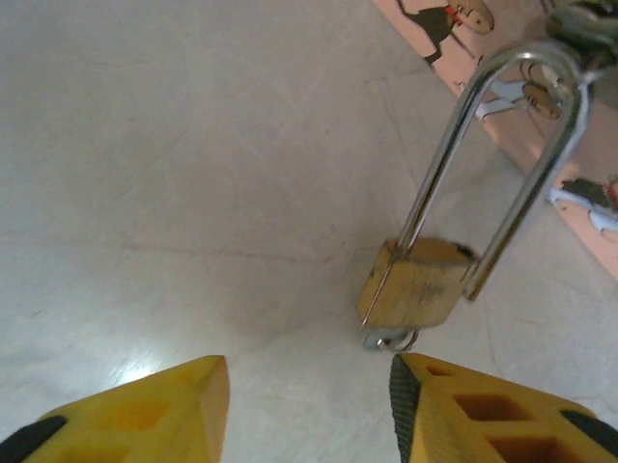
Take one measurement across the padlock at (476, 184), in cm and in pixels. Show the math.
Actual span: about 2.6 cm
Opposite edges: (434, 159), (526, 215)
Span in the image = sqrt((526 - 434)^2 + (215 - 159)^2) = 108 px
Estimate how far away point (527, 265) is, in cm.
12.7
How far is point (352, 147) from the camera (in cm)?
11.8
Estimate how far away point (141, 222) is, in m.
0.118
